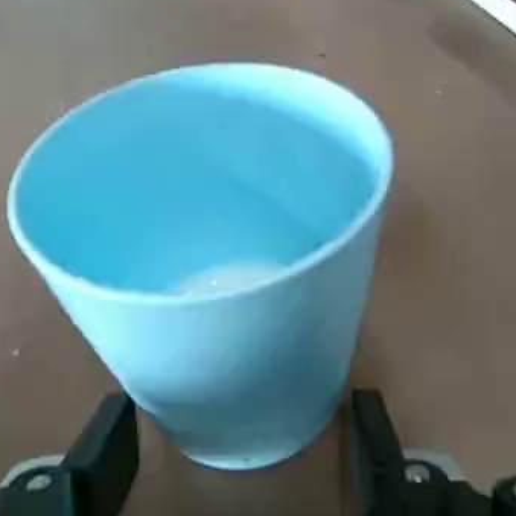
[request] Fingertips: closer than 4 in to the blue ceramic cup at (232, 353)?
(A) No
(B) Yes
[reply] B
